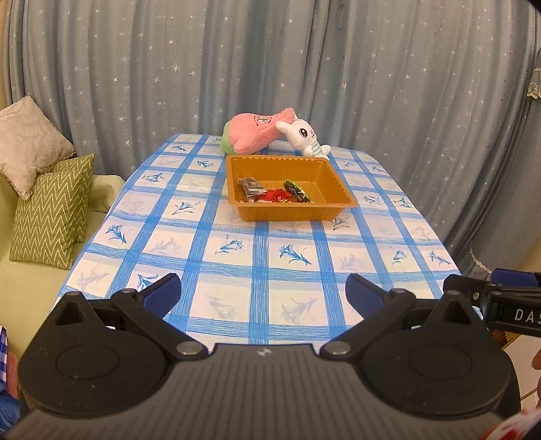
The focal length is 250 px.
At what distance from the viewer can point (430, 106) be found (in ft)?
2.959

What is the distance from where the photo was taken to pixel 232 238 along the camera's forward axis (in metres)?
0.487

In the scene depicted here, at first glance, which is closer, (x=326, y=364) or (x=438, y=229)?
(x=326, y=364)

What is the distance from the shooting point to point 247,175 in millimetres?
649

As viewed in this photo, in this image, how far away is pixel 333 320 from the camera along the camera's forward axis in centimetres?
35.5

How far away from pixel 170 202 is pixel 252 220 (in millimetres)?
196

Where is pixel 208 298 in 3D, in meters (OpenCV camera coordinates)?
(-0.086, 0.129, 0.368)

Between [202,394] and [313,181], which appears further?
[313,181]

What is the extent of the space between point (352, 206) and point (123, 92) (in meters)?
0.958

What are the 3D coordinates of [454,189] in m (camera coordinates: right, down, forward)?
(1.021, -0.135, 1.067)

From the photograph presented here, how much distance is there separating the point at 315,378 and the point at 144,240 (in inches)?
18.39

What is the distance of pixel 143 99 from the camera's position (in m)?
0.882

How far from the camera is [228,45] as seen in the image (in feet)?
2.538

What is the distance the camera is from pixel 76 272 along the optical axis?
0.351 metres

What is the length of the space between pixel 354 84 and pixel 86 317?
107.3cm

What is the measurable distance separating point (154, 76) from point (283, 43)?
51.3 centimetres

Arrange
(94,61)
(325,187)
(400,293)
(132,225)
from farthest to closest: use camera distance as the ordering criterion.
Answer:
(94,61), (325,187), (132,225), (400,293)

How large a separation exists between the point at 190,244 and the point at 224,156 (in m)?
0.401

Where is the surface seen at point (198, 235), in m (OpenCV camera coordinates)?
(-0.128, 0.042, 0.480)

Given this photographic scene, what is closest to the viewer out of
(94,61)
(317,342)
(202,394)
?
(202,394)

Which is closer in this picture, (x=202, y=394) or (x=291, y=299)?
(x=202, y=394)

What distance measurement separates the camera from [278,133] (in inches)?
29.59

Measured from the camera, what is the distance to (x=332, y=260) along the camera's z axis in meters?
0.464
